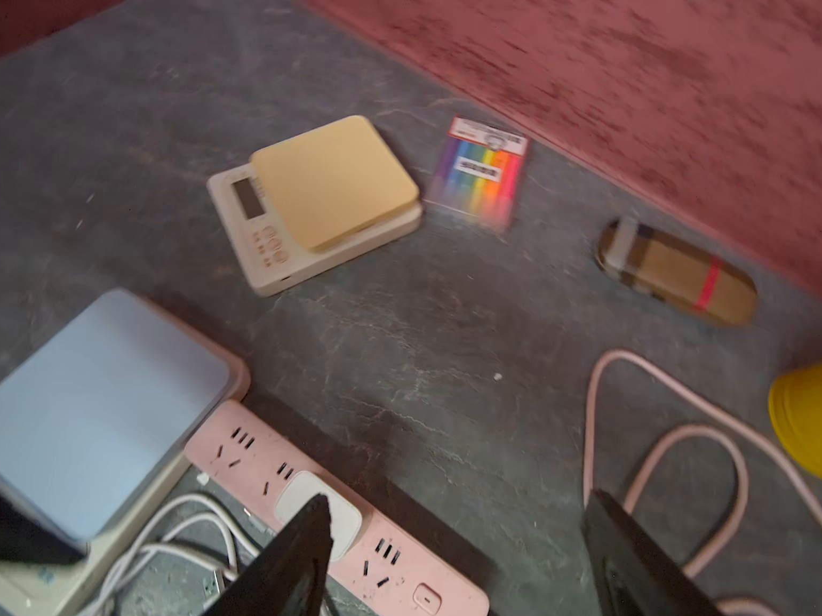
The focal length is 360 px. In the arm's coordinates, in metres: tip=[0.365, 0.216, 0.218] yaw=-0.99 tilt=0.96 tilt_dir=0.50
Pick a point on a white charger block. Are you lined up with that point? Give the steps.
White charger block: at (342, 518)
Going straight down, the gripper lands at: (426, 519)
Gap right in the picture ≈ -0.048 m
Gap up in the picture ≈ -0.001 m
Picture right, in the arm's axes = (cos(yaw), sin(yaw)) = (cos(-0.99), sin(-0.99)) = (0.549, -0.836)
Picture up, in the arm's axes = (-sin(yaw), cos(yaw)) = (0.836, 0.549)
Move = gap right * picture right + gap up * picture up = -0.048 * (0.549, -0.836) + (-0.001) * (0.836, 0.549) = (-0.027, 0.040) m
Goal = tip + move = (0.365, 0.216) + (-0.027, 0.040) = (0.338, 0.256) m
Distance to move = sqrt((-0.027)^2 + 0.040^2) = 0.048 m
Lined up (within 0.02 m)? 0.048 >= 0.02, so no
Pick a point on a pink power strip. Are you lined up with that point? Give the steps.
Pink power strip: at (431, 603)
Going straight down, the gripper lands at: (426, 519)
Gap right in the picture ≈ 0.005 m
Gap up in the picture ≈ -0.044 m
Picture right, in the arm's axes = (cos(yaw), sin(yaw)) = (cos(-0.99), sin(-0.99)) = (0.549, -0.836)
Picture up, in the arm's axes = (-sin(yaw), cos(yaw)) = (0.836, 0.549)
Move = gap right * picture right + gap up * picture up = 0.005 * (0.549, -0.836) + (-0.044) * (0.836, 0.549) = (-0.034, -0.028) m
Goal = tip + move = (0.365, 0.216) + (-0.034, -0.028) = (0.331, 0.188) m
Distance to move = sqrt((-0.034)^2 + (-0.028)^2) = 0.044 m
Lined up (within 0.02 m)? 0.044 >= 0.02, so no
